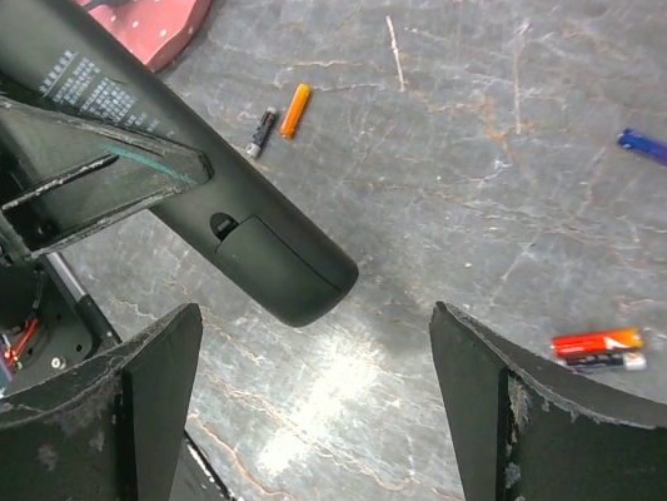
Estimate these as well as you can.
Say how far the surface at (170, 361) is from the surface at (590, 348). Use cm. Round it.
Roughly 23 centimeters
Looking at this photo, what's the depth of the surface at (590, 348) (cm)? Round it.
Roughly 26 centimeters
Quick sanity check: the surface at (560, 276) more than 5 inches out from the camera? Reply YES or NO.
YES
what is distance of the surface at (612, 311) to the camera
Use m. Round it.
Roughly 0.27 meters
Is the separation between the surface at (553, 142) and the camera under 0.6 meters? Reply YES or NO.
YES
